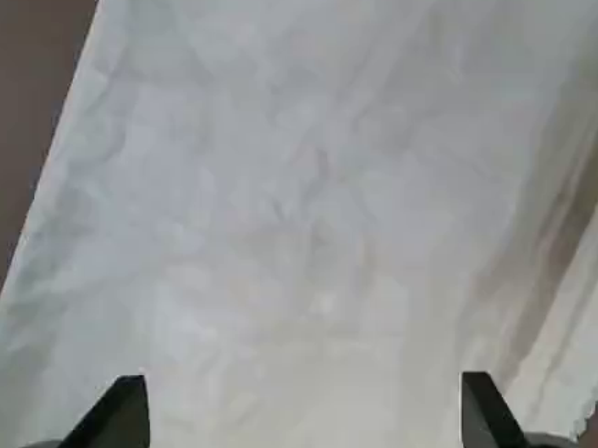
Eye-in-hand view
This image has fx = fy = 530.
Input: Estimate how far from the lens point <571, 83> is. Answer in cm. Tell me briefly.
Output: 19.3 cm.
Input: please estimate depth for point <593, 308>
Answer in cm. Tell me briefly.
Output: The depth is 18.9 cm.
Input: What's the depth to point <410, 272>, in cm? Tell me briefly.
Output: Estimated at 23.1 cm.
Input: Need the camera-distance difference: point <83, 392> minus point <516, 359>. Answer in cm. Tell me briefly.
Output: Looks like 15.9 cm.
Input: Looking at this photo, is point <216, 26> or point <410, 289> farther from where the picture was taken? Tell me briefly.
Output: Point <216, 26>, by depth.
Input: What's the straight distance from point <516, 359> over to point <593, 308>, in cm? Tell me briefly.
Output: About 3.5 cm, straight-line.
